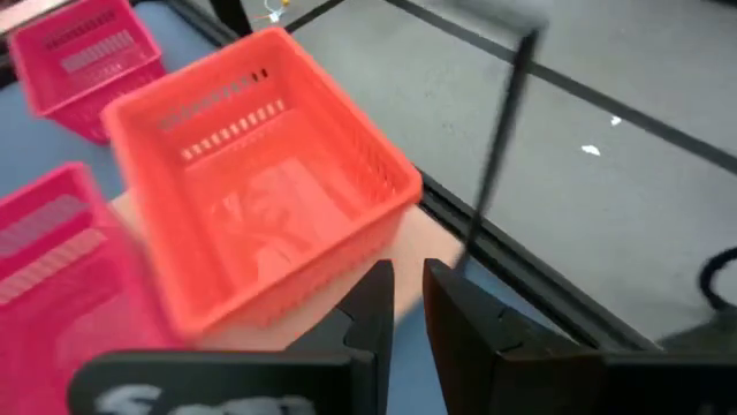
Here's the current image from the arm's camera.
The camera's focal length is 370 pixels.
[request] Of the surface at (x=580, y=113) and the surface at (x=487, y=61), which one is farther from the camera? Reply in plain English.
[reply] The surface at (x=487, y=61) lies farther out.
[request] Of the surface at (x=519, y=268) and the surface at (x=709, y=96), which one is farther from the camera? Reply in plain English.
[reply] The surface at (x=709, y=96) lies farther out.
[request] Of the surface at (x=192, y=228) and the surface at (x=603, y=115), which one is farther from the camera? Reply in plain English.
[reply] The surface at (x=603, y=115) lies farther out.
[request] Where along the depth axis is the surface at (x=472, y=158), counting from the camera (meters)? Reply in plain English.
[reply] It's about 1.30 metres away.
[request] How far does the surface at (x=580, y=113) sit from the surface at (x=519, y=268) (meters)? Reply in plain English.
[reply] ~1.35 metres
[request] Measure the surface at (x=603, y=115) to the surface at (x=709, y=96), straight line. Give it in meters. Reply in plain English.
[reply] About 0.36 metres.
[request] If you measured straight from the surface at (x=192, y=228) to the surface at (x=487, y=61) with a ruler, what would you get (meters)? Reply in plain English.
[reply] About 1.58 metres, straight-line.
